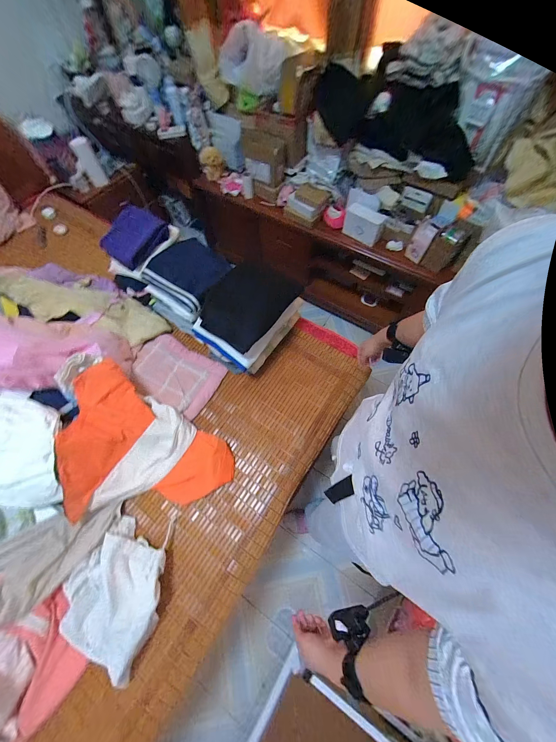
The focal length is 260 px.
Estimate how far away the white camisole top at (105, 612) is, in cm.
69.3
